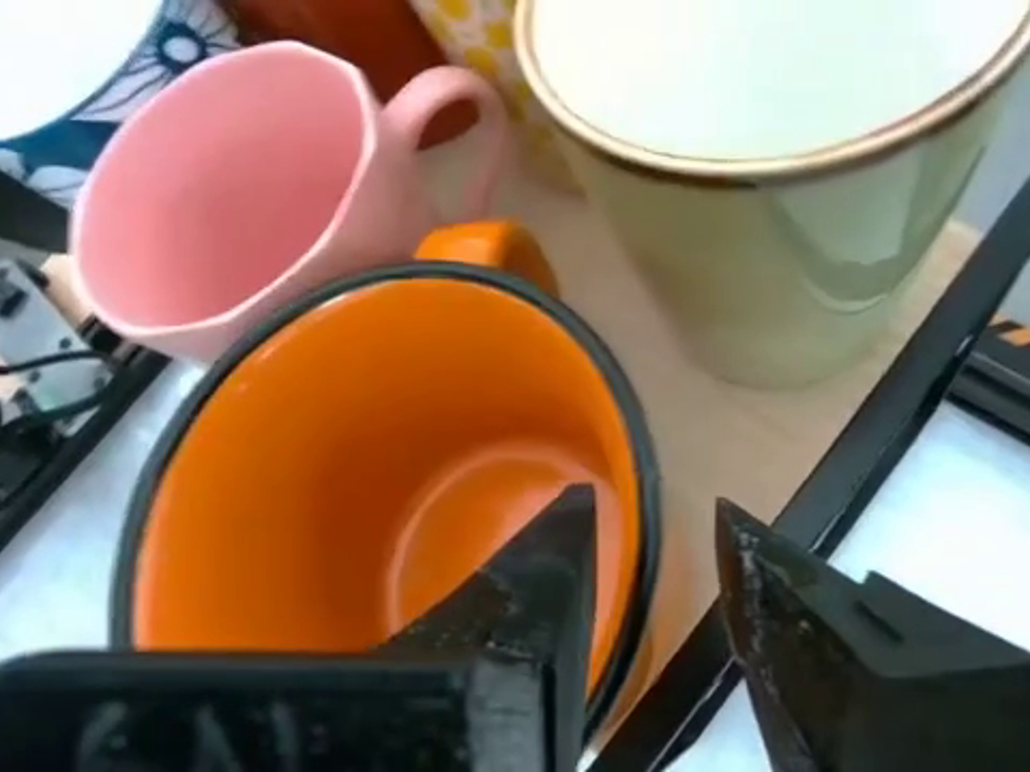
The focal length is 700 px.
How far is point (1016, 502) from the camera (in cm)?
31.7
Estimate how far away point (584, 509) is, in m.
0.095
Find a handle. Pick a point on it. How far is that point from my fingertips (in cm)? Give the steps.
Where the fingertips would meet: pixel (646, 509), depth ≈ 10.9 cm
Handle: pixel (496, 245), depth ≈ 16.1 cm
Ahead = object depth - fingertip depth = 16.1 - 10.9 = 5.2 cm
Right of the fingertips ≈ -2.9 cm
Down from the fingertips ≈ -5.2 cm
Straight-line distance = √(ahead² + right² + down²) = √(5.2² + (-2.9)² + (-5.2)²) = 7.9 cm
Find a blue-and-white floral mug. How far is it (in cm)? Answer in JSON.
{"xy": [56, 65], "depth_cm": 19.3}
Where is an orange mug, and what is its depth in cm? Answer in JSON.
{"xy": [410, 408], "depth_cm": 17.4}
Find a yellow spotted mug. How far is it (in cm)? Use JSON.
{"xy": [468, 39], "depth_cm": 18.6}
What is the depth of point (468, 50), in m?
0.190
